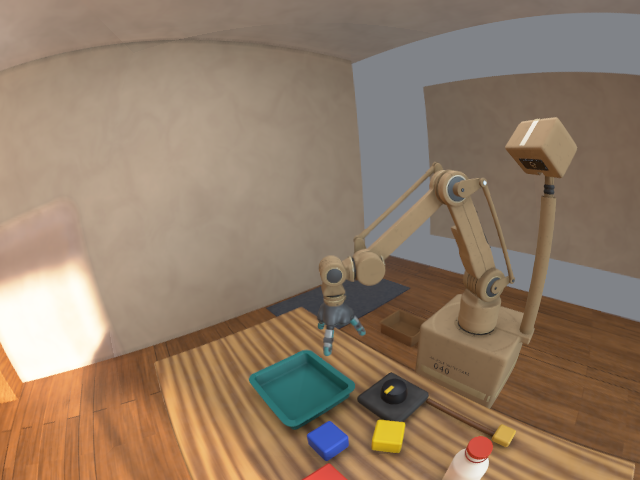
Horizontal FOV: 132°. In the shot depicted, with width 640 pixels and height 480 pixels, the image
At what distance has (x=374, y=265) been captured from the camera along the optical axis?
0.726 m

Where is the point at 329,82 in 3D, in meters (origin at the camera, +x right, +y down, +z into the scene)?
(0.121, -2.003, 3.130)

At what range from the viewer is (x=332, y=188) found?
11.311 feet

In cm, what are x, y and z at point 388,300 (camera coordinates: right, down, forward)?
(76.6, 67.7, 298.2)

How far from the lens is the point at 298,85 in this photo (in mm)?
2882

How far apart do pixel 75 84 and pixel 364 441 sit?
10.273 ft

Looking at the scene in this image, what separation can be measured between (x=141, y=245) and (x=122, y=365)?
47.07 inches

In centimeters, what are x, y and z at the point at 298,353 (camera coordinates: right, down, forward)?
(-8.5, 44.7, 102.6)

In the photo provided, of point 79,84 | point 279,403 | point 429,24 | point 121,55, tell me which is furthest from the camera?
point 429,24

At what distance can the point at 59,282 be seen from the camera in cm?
170.0

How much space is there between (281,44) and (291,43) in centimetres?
11.4

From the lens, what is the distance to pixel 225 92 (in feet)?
7.885

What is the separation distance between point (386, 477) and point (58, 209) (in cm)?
283.0

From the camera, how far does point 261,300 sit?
308.6 centimetres

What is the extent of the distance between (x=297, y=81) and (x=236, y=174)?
1.338 m

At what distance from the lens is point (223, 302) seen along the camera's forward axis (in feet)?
9.180

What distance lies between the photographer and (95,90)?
1.625m

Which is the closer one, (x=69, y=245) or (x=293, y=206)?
(x=69, y=245)

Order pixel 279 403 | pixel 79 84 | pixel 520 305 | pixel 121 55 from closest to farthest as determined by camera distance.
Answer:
pixel 279 403 < pixel 79 84 < pixel 121 55 < pixel 520 305

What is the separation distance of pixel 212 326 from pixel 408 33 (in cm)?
386.8

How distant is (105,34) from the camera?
4.528ft

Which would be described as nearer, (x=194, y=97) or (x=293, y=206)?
(x=194, y=97)

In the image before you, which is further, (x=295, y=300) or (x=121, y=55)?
(x=295, y=300)
